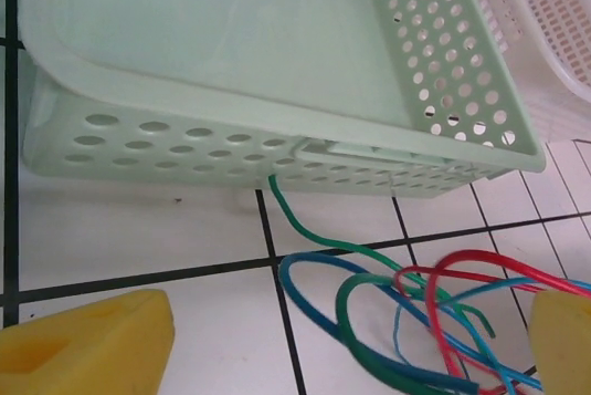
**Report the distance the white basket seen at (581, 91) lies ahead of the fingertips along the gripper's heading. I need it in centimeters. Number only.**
22

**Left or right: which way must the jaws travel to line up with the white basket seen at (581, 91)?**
right

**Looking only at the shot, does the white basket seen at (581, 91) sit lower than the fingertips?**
no

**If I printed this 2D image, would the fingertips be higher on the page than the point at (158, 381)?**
yes

